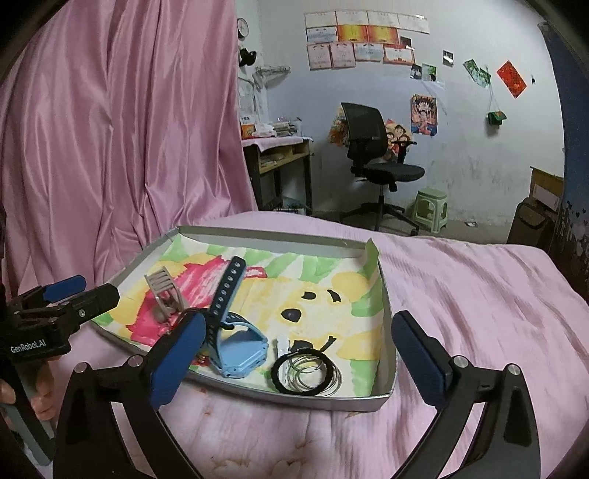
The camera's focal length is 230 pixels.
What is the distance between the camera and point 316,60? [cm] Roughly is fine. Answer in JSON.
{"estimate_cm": 148}
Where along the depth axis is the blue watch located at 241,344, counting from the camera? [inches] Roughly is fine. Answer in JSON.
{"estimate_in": 8}
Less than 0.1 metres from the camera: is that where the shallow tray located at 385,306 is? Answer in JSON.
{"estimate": false}
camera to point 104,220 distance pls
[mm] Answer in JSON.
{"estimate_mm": 422}
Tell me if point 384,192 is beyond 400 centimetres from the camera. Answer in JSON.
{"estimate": false}
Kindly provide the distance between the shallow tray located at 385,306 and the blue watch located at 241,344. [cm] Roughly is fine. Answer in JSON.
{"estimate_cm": 15}
